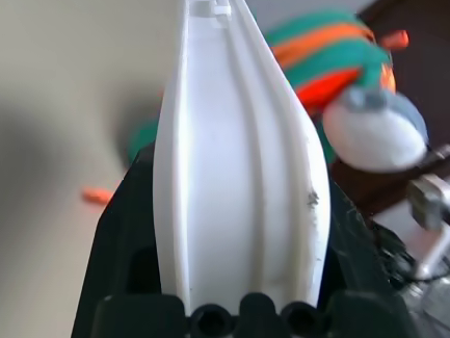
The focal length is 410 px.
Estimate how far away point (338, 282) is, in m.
0.073
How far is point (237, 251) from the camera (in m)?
0.075
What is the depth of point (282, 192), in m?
0.077
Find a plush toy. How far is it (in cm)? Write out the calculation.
Location: (339, 72)
Edges: (323, 12), (402, 169)
Size in the image = √((402 - 323)² + (169 - 12)²) = 176 px
Physical size ≈ 15.4 cm
Depth = focal length × physical size / size in the image = 410 × 15.4 / 176 = 35.9 cm
